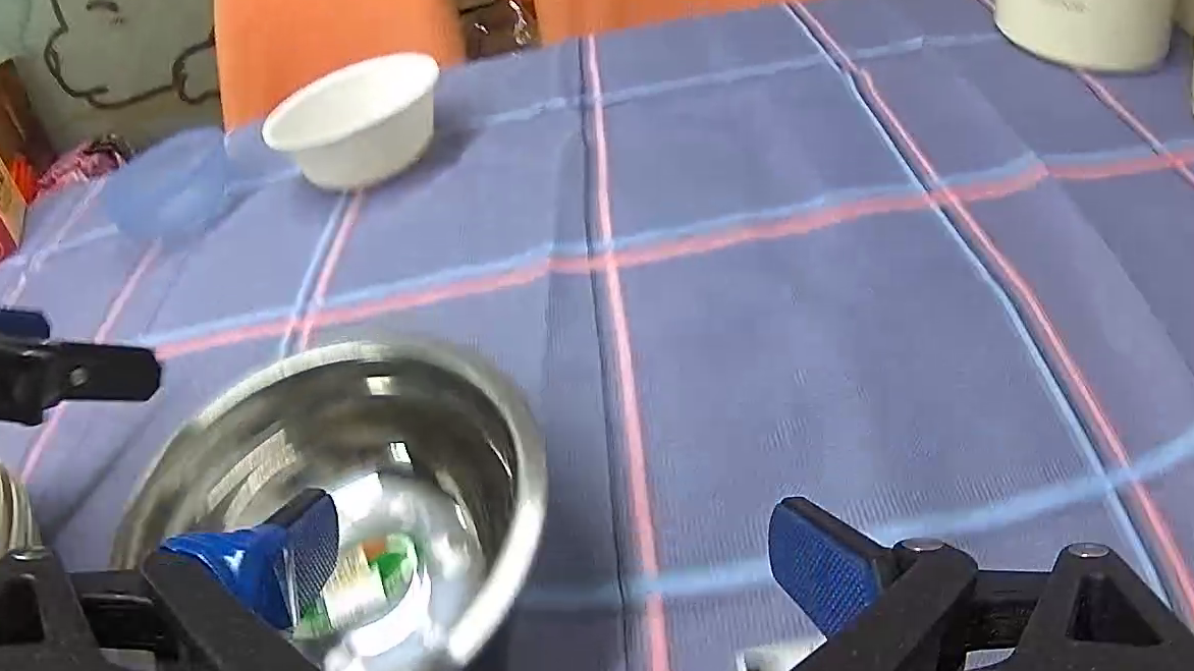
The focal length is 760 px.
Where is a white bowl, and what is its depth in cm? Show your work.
Location: (368, 137)
Opposite edges: (287, 154), (432, 96)
Size in pixels = sqrt((432 - 287)^2 + (154 - 96)^2) = 156 px
Actual size: about 8.8 cm
Depth = focal length * actual size / size in pixels = 760 * 8.8 / 156 = 42.9 cm
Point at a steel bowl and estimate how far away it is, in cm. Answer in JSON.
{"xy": [419, 436], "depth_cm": 24.7}
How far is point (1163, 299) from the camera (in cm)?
23.0
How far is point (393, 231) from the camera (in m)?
0.39
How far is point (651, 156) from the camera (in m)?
0.39
